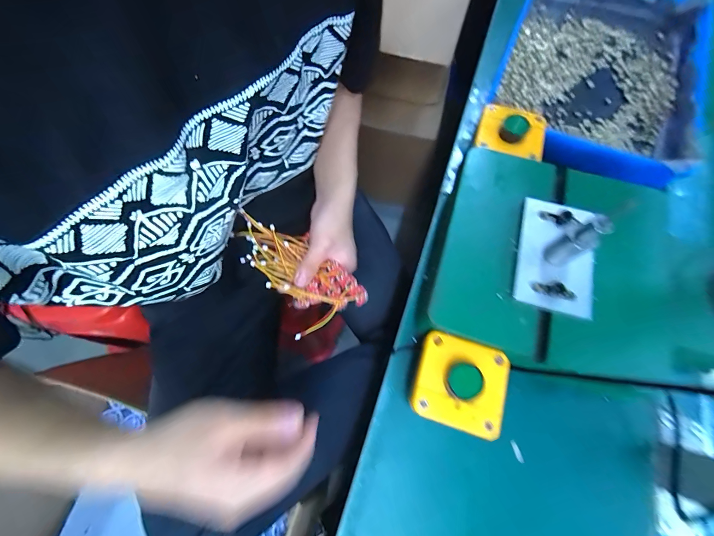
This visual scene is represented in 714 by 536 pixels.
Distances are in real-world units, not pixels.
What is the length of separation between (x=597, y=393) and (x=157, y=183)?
1.398ft

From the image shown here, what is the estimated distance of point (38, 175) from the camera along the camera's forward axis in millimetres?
181

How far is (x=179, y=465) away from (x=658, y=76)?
0.681 m

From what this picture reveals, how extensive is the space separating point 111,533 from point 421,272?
3.087ft

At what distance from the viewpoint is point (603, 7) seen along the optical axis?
45.8 cm

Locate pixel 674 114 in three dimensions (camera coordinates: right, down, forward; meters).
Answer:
(0.387, -0.187, 0.378)

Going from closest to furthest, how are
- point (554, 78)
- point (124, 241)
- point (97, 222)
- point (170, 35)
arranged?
point (170, 35)
point (97, 222)
point (124, 241)
point (554, 78)

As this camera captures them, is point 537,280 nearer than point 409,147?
Yes

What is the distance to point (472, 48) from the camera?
0.738 metres

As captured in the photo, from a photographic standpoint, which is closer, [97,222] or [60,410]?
[97,222]

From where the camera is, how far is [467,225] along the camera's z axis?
11.69 inches

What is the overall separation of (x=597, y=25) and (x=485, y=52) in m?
0.156

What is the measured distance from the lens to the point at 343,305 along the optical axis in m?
0.351

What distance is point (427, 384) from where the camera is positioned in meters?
0.256

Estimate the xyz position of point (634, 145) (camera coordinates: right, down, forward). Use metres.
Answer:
(0.338, -0.149, 0.378)

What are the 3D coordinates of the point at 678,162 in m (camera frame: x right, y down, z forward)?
(0.337, -0.111, 0.325)

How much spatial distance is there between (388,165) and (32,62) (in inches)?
40.00

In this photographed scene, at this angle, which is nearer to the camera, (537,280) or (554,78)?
(537,280)

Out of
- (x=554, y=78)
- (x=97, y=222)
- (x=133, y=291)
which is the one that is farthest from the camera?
(x=554, y=78)

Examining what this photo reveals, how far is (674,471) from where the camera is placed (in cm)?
26.6

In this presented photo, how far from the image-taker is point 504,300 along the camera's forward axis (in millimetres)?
267

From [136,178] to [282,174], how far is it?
0.605 ft

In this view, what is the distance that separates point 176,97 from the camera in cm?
20.0
